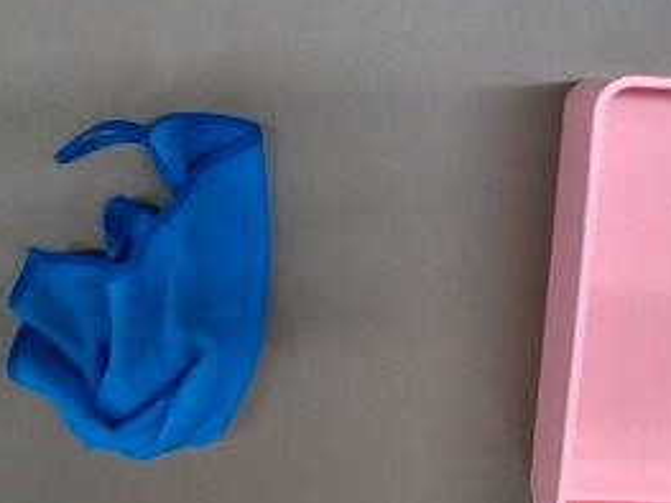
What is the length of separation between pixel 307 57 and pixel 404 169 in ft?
0.238

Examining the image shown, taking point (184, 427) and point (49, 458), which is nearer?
point (184, 427)

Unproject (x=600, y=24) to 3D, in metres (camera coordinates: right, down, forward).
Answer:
(0.127, -0.109, 0.466)

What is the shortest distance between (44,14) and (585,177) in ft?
0.876

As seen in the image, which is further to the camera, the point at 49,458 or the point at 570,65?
the point at 49,458

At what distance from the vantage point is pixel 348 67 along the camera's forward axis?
0.476m

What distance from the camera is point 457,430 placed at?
1.710 feet

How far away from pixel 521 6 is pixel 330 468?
0.257 metres

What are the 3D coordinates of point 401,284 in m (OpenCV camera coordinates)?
(0.034, 0.017, 0.503)

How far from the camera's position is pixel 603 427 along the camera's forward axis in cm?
51.6

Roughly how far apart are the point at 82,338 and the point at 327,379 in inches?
4.95

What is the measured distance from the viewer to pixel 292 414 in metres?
0.523

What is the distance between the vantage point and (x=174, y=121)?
0.476 m

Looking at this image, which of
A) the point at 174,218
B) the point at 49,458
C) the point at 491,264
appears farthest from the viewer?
the point at 49,458

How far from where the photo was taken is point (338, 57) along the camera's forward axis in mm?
475

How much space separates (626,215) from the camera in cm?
48.7

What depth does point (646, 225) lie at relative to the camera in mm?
488

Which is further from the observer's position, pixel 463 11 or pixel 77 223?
pixel 77 223

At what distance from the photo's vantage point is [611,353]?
0.506m

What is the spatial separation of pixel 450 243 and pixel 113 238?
6.59 inches

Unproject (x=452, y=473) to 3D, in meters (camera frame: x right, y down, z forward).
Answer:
(0.063, 0.118, 0.527)

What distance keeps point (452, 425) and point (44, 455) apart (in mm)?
217

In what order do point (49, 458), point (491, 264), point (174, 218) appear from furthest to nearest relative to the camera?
point (49, 458), point (491, 264), point (174, 218)
